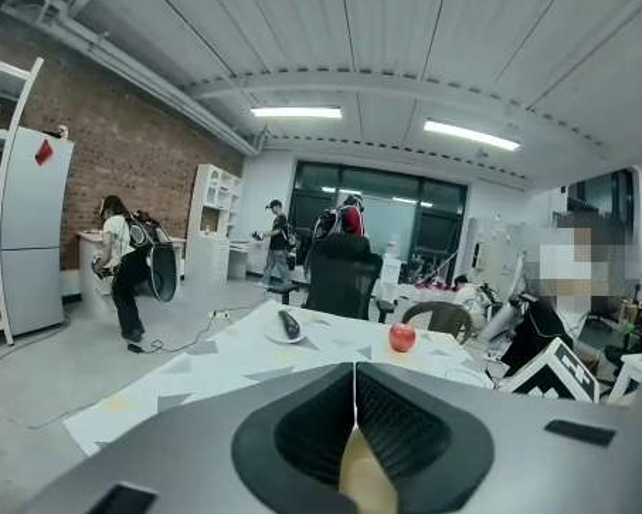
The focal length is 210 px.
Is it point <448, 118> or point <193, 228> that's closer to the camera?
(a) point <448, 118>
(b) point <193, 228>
(a)
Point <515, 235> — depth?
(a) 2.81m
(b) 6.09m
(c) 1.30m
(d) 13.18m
(a)
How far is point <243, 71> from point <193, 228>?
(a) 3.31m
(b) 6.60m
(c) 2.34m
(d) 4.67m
(c)
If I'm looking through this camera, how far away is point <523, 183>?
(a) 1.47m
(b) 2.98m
(b)
